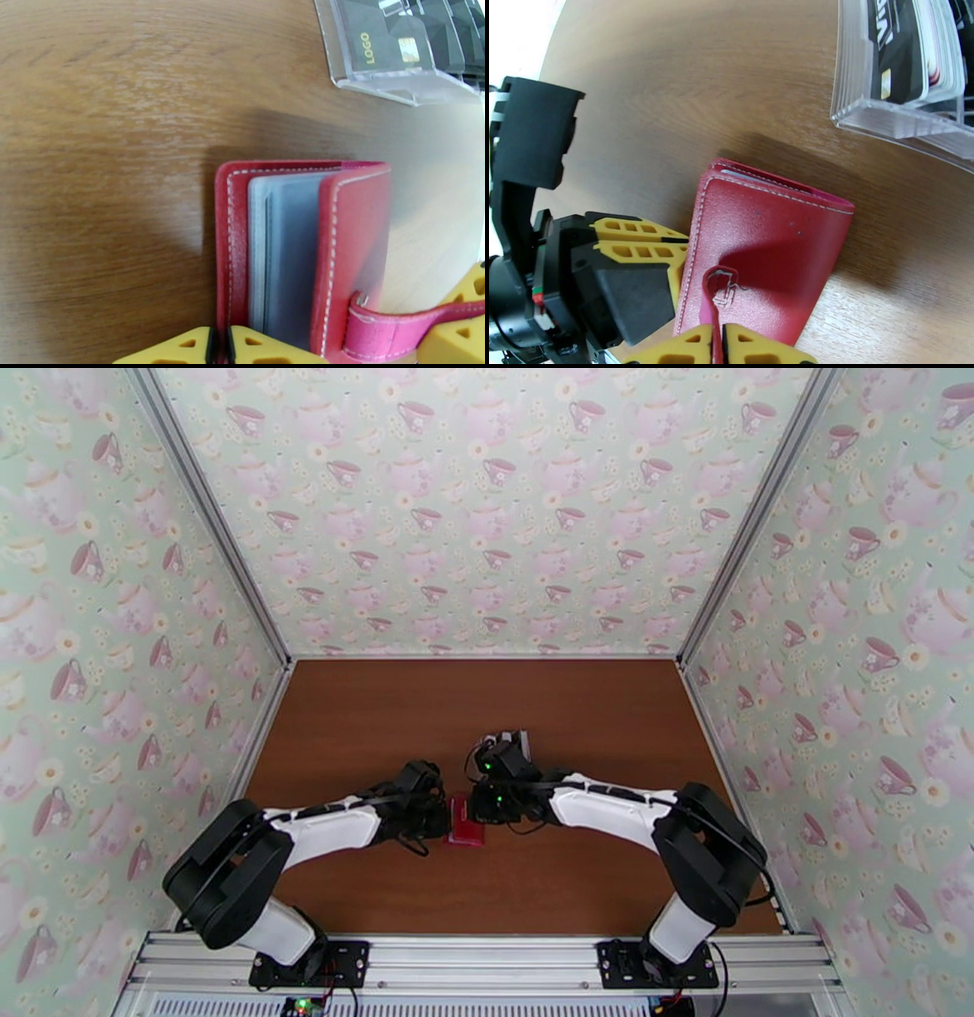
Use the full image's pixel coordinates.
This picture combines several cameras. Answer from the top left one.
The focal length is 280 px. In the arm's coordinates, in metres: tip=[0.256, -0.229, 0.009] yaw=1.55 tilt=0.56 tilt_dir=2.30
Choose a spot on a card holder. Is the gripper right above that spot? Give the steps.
Card holder: at (356, 238)
Where the gripper would land: (228, 327)
Error right in the image ≈ 0.032 m
Error up in the image ≈ 0.036 m
Image right, in the arm's axes = (cos(yaw), sin(yaw)) = (cos(1.55), sin(1.55)) = (0.021, 1.000)
Image up, in the arm's axes = (-sin(yaw), cos(yaw)) = (-1.000, 0.021)
Move = error right × image right + error up × image up = 0.032 × (0.021, 1.000) + 0.036 × (-1.000, 0.021) = (-0.035, 0.033) m
Target = tip + move = (0.256, -0.229) + (-0.035, 0.033) = (0.221, -0.196) m
Length of the move = √((-0.035)² + 0.033²) = 0.048 m
Lined up (within 0.02 m)? 0.048 ≥ 0.02, so no
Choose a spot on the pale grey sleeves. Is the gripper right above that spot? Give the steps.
Pale grey sleeves: at (289, 253)
Where the gripper would land: (228, 327)
Error right in the image ≈ 0.010 m
Error up in the image ≈ 0.033 m
Image right, in the arm's axes = (cos(yaw), sin(yaw)) = (cos(1.55), sin(1.55)) = (0.021, 1.000)
Image up, in the arm's axes = (-sin(yaw), cos(yaw)) = (-1.000, 0.021)
Move = error right × image right + error up × image up = 0.010 × (0.021, 1.000) + 0.033 × (-1.000, 0.021) = (-0.033, 0.011) m
Target = tip + move = (0.256, -0.229) + (-0.033, 0.011) = (0.223, -0.218) m
Length of the move = √((-0.033)² + 0.011²) = 0.035 m
Lined up (within 0.02 m)? 0.035 ≥ 0.02, so no
